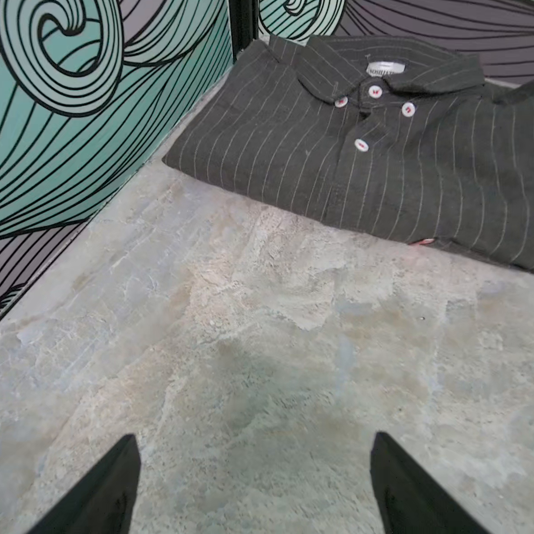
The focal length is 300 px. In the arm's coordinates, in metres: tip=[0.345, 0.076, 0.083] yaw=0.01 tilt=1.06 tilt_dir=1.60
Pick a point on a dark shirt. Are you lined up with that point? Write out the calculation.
Dark shirt: at (389, 157)
Where the gripper would land if lowered vertically: (258, 463)
Error right in the image ~ 0.103 m
Error up in the image ~ 0.181 m
Image right, in the arm's axes = (cos(yaw), sin(yaw)) = (cos(0.01), sin(0.01)) = (1.000, 0.010)
Image up, in the arm's axes = (-sin(yaw), cos(yaw)) = (-0.010, 1.000)
Move = error right * image right + error up * image up = 0.103 * (1.000, 0.010) + 0.181 * (-0.010, 1.000) = (0.101, 0.182) m
New position = tip + move = (0.345, 0.076) + (0.101, 0.182) = (0.446, 0.258) m
Length of the move = sqrt(0.101**2 + 0.182**2) = 0.208 m
Lined up (within 0.02 m)? 0.208 >= 0.02, so no
